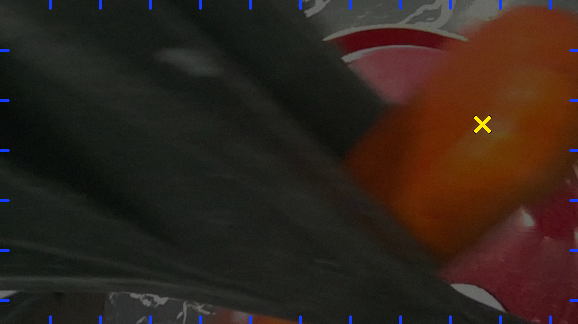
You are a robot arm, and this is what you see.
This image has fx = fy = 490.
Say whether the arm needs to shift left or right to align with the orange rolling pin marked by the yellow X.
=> right
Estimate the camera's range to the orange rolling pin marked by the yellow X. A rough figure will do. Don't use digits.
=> six centimetres
